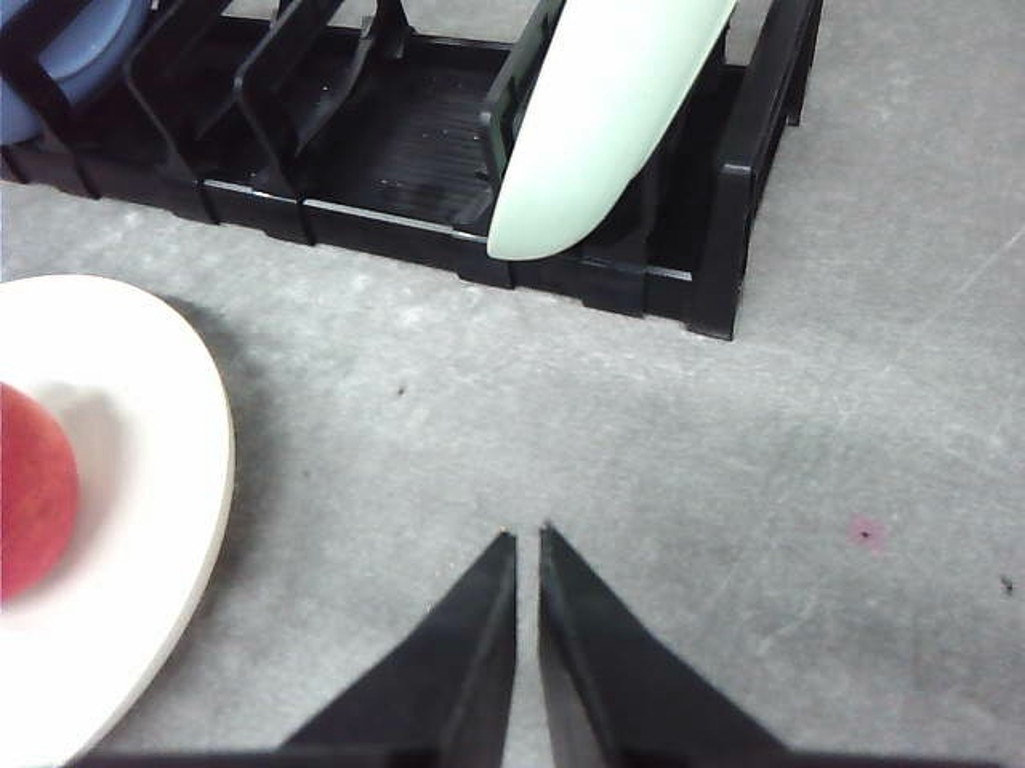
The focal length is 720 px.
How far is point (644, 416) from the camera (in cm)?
24.0
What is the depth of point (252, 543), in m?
0.243
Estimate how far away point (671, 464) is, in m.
0.231
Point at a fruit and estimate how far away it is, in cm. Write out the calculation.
Position in the image: (37, 460)
Edge pixels: (39, 405), (39, 580)
Size in the image = 580 - 405 = 175 px
True size: about 5.6 cm
Distance from the camera = focal length * true size / size in the image = 720 * 5.6 / 175 = 23.0 cm
